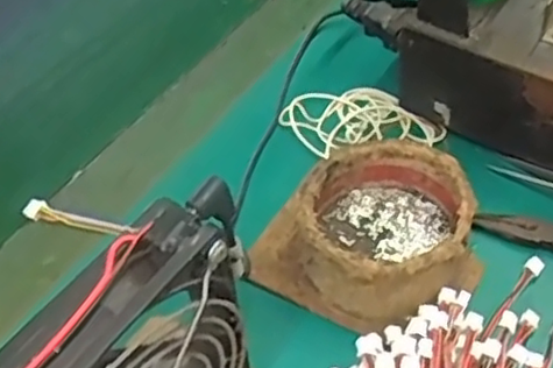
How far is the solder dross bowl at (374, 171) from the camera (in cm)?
37.0
